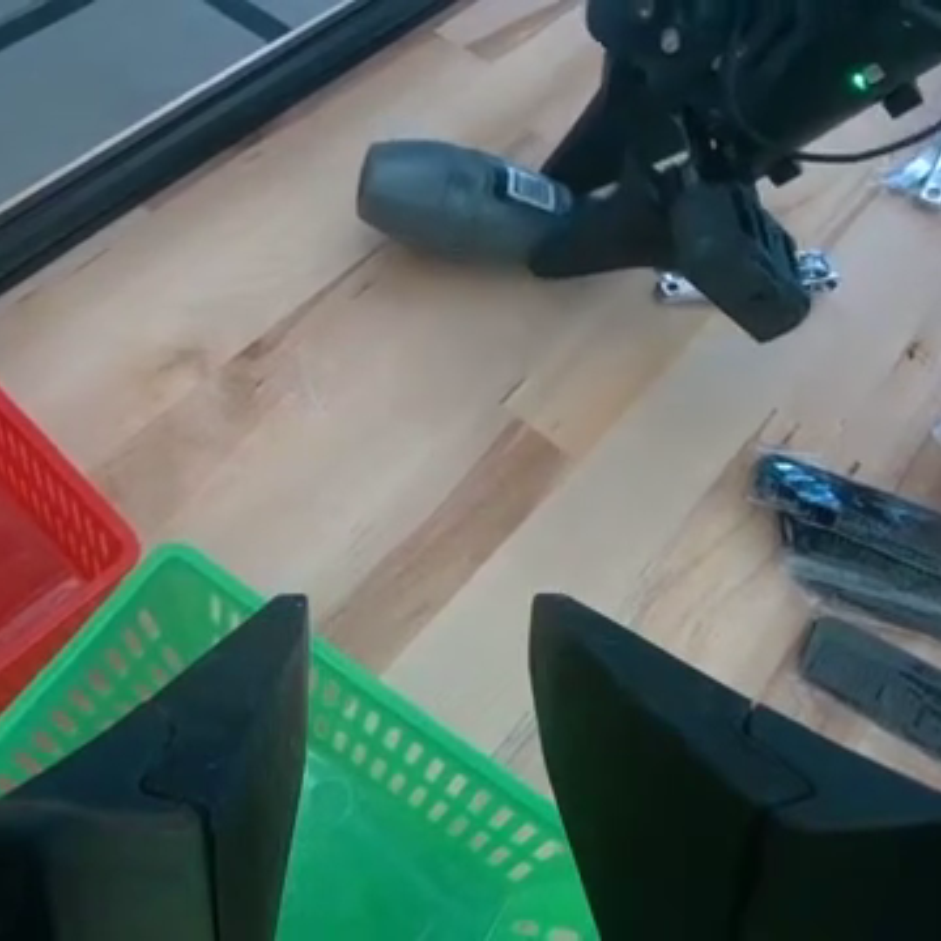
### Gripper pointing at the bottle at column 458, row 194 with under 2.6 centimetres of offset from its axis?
nope

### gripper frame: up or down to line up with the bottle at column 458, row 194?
up

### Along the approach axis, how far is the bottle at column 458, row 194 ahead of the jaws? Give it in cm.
approximately 27.5 centimetres

